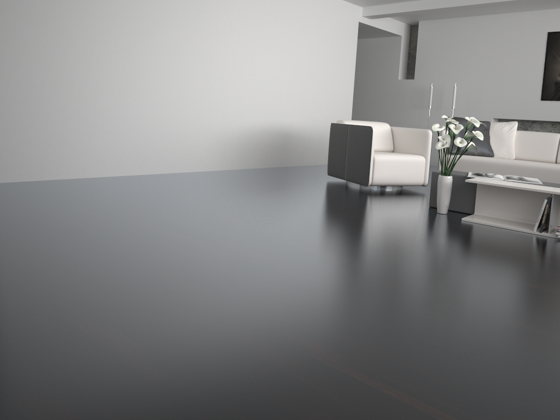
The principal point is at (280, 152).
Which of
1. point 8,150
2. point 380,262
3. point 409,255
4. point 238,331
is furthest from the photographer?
point 8,150

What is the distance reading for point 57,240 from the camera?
8.17 ft

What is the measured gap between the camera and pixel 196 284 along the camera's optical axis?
6.56 ft

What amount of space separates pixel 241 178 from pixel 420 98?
4.49 metres

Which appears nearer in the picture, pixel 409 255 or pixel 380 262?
pixel 380 262

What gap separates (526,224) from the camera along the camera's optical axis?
142 inches

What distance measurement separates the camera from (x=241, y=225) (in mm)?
3076

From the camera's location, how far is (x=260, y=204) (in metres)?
3.81

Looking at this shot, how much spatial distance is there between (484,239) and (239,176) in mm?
2879

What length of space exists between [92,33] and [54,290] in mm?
3260

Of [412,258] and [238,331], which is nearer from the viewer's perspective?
[238,331]

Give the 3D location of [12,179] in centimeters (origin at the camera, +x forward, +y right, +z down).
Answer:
(413, -229, 24)

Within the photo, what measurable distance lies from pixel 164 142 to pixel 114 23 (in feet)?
4.31

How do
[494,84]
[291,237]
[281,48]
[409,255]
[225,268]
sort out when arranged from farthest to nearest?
[494,84] > [281,48] > [291,237] > [409,255] > [225,268]

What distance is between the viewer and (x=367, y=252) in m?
2.64

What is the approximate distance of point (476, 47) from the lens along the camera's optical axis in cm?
780

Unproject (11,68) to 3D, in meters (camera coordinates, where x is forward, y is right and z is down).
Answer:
(4.04, -2.25, -0.70)

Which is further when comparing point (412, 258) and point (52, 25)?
point (52, 25)

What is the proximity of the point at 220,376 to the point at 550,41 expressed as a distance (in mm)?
7419

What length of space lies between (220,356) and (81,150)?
361 centimetres

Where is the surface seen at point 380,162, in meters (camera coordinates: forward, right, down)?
(4.86, 1.02, 0.11)

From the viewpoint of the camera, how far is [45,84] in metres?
4.25

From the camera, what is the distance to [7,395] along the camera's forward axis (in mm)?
1173
